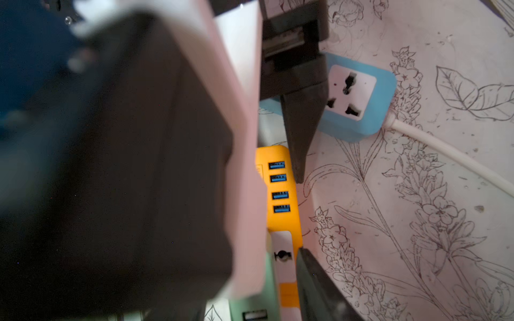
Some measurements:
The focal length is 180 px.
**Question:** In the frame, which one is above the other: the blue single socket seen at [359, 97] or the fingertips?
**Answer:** the blue single socket seen at [359, 97]

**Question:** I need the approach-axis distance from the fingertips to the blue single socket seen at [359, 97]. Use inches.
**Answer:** ~3.2 inches

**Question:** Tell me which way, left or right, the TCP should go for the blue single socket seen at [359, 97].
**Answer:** right

